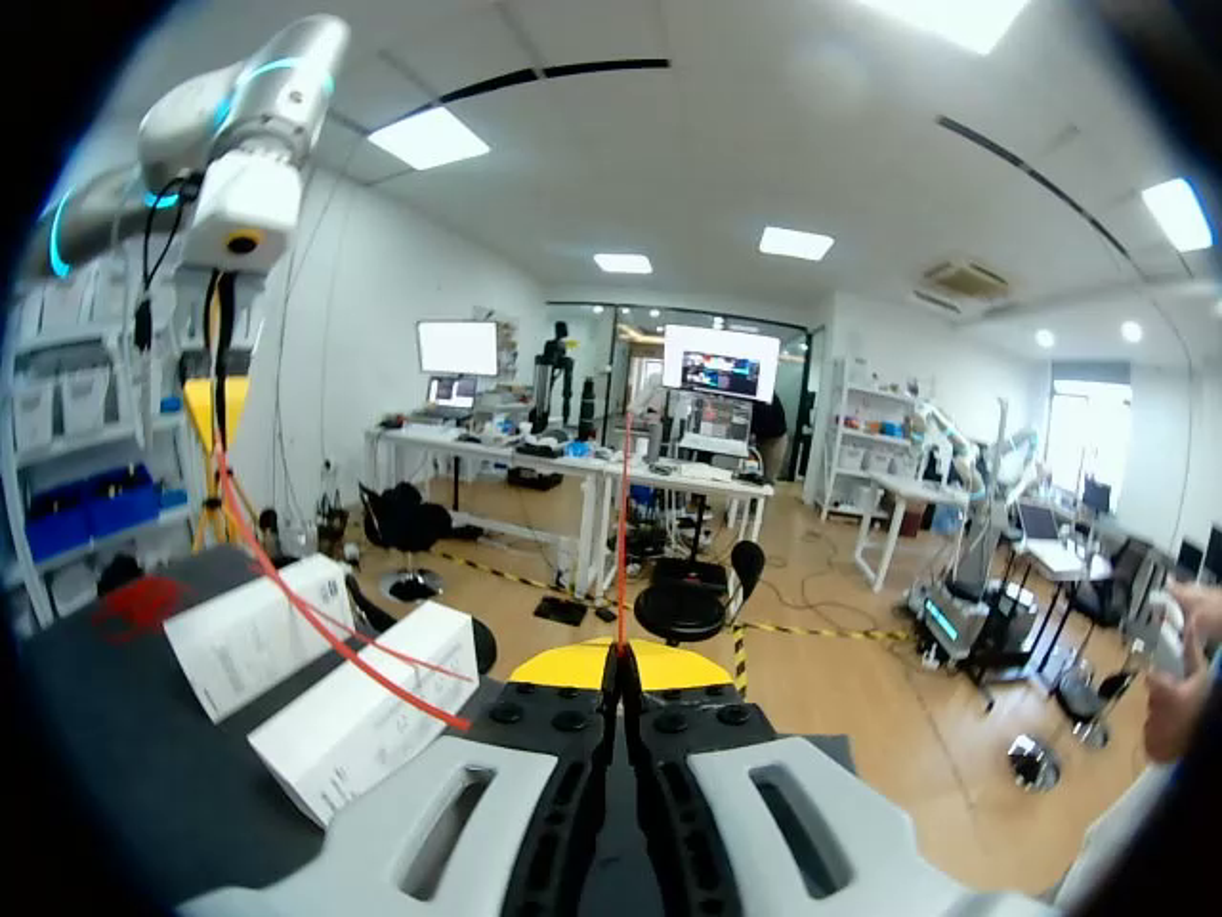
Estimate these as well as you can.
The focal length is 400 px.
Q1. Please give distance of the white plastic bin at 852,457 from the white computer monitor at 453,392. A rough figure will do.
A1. Around 397 cm, point to point.

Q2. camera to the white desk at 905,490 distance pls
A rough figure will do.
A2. 220 cm from the camera.

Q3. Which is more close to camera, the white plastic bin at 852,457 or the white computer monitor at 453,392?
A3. It looks like the white computer monitor is nearer.

